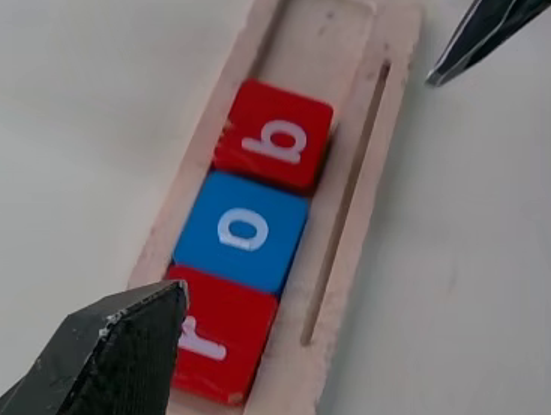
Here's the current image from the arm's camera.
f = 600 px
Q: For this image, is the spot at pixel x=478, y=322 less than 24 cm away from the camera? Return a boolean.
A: true
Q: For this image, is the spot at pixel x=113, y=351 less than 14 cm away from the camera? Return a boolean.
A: true
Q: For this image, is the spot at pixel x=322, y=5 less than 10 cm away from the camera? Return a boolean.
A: false
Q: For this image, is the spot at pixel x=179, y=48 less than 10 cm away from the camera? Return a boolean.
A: false
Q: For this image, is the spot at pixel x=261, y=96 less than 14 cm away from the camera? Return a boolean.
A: false
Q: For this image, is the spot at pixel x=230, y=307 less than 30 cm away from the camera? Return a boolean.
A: true
